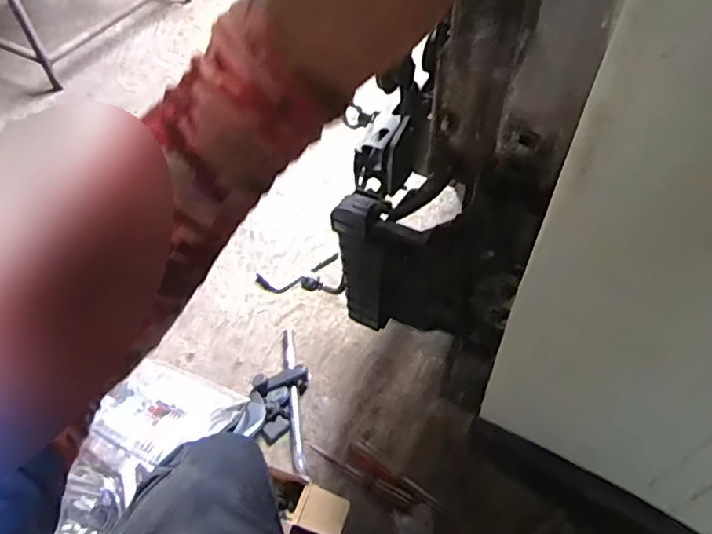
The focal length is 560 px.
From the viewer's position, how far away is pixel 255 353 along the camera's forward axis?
115.7 cm

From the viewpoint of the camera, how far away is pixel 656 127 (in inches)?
10.72

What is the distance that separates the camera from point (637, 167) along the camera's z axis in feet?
0.94

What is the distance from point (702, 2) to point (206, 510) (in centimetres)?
64.9

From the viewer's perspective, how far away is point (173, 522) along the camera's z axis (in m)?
0.64

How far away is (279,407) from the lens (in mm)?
1063

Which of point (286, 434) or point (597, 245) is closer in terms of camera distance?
point (597, 245)

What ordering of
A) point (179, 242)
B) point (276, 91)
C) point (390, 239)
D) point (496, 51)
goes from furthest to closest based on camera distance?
point (390, 239) → point (496, 51) → point (179, 242) → point (276, 91)

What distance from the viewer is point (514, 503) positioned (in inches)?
36.52

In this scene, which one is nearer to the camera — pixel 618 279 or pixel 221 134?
pixel 221 134

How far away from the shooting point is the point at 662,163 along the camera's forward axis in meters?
0.28

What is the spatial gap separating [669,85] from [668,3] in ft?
0.12

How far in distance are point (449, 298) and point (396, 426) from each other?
0.57 m

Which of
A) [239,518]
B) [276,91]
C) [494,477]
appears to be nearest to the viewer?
[276,91]

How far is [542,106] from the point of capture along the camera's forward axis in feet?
1.19

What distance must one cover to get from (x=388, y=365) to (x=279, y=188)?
52.2 centimetres

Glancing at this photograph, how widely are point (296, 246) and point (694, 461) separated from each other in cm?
100.3

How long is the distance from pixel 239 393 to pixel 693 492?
2.578 feet

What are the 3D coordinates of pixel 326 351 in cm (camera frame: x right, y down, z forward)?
(-6.1, 17.1, 114.5)

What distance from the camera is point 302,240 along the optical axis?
1350 millimetres

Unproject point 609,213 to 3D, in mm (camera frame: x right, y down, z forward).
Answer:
(141, -29, 310)

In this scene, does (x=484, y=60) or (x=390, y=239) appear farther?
(x=390, y=239)

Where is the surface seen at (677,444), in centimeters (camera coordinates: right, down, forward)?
(25.8, 14.2, 44.8)
